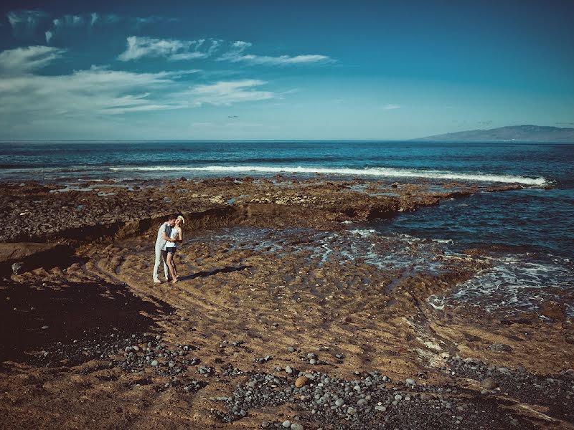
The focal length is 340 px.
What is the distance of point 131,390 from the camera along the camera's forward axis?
5.26m

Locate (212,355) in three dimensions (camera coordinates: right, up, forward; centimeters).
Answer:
(-147, -273, 650)

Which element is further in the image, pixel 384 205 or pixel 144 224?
pixel 384 205

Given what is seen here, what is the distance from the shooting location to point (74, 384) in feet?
17.2

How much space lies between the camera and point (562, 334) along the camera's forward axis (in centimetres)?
793

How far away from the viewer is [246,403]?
5114mm

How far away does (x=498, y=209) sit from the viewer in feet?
73.3

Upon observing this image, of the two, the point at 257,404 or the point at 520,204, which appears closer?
the point at 257,404

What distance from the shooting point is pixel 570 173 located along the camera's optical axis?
138ft

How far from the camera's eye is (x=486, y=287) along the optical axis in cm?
1051

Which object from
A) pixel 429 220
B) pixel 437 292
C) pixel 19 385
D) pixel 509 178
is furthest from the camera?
pixel 509 178

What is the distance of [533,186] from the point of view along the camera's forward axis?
106 feet

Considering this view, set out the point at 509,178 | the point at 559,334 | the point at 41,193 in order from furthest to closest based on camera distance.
the point at 509,178 → the point at 41,193 → the point at 559,334

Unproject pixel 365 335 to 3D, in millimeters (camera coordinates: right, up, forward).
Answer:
(1745, -2700, 7582)

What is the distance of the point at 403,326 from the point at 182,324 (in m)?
5.21

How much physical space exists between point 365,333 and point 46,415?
235 inches

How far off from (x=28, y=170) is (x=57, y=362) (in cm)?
4573

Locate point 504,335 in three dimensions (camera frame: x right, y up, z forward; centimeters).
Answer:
(491, -274, 781)

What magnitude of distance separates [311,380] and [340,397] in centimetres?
59

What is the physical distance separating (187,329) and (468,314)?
7050 millimetres

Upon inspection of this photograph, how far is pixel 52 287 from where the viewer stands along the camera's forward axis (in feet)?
30.0

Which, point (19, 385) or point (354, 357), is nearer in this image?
point (19, 385)

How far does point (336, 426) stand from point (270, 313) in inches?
155
